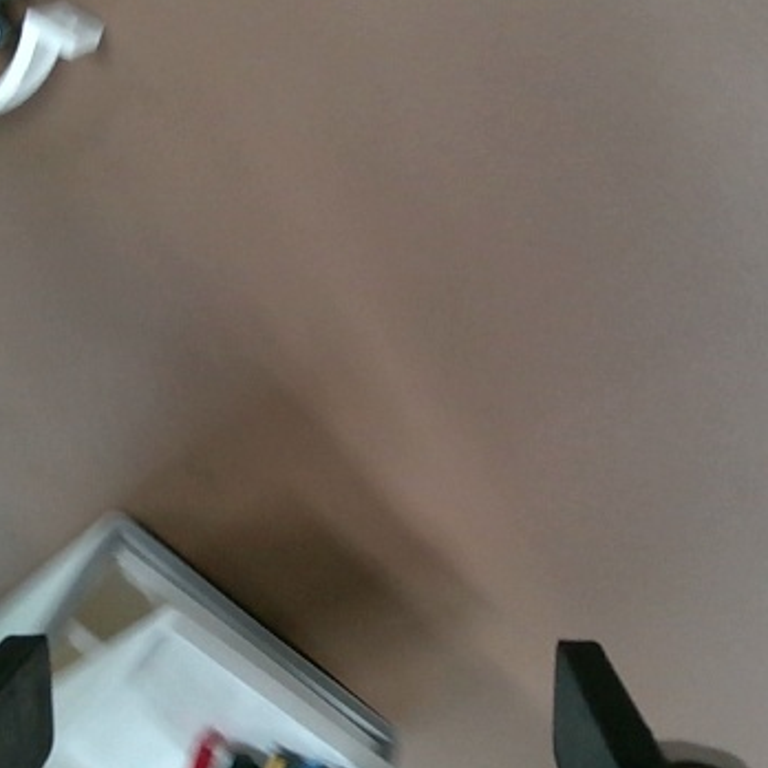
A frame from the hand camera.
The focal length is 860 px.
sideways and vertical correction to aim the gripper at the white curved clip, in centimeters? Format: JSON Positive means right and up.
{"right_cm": -12.3, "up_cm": 18.9}

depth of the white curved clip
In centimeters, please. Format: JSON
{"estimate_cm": 37.8}

